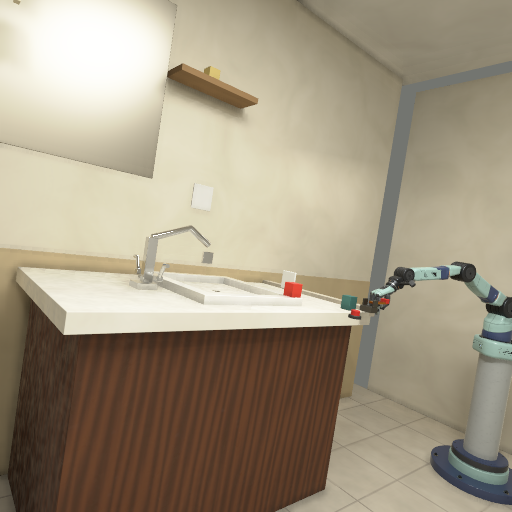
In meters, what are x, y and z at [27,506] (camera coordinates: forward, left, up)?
(1.313, 0.775, -0.850)

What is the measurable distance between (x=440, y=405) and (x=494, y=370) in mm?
952

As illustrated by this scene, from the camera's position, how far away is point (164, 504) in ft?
4.233

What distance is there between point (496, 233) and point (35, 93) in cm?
287.9

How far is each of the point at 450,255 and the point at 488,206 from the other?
435 mm

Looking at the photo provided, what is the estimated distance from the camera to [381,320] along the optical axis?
3355 millimetres

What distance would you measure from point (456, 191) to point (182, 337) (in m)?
2.587

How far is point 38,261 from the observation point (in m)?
1.604

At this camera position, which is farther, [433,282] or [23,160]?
[433,282]

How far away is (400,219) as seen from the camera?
3.309 m

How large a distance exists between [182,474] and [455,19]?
2713 mm

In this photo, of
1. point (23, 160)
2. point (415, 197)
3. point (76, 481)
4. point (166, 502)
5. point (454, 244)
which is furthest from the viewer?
point (415, 197)

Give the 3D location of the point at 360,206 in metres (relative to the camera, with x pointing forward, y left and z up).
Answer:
(2.935, -0.793, 0.375)

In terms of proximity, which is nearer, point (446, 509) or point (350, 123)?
point (446, 509)

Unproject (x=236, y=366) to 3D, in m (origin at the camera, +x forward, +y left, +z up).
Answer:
(1.414, 0.071, -0.404)

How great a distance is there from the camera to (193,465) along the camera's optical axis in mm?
1346

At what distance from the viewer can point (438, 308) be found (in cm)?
299.3

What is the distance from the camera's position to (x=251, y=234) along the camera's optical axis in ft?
7.556

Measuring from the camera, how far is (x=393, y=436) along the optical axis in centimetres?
254.4

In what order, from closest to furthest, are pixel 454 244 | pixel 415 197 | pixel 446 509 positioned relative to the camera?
1. pixel 446 509
2. pixel 454 244
3. pixel 415 197

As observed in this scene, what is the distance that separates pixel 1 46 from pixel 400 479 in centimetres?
267.2

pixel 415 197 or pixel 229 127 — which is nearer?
pixel 229 127

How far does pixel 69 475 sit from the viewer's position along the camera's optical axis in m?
1.079
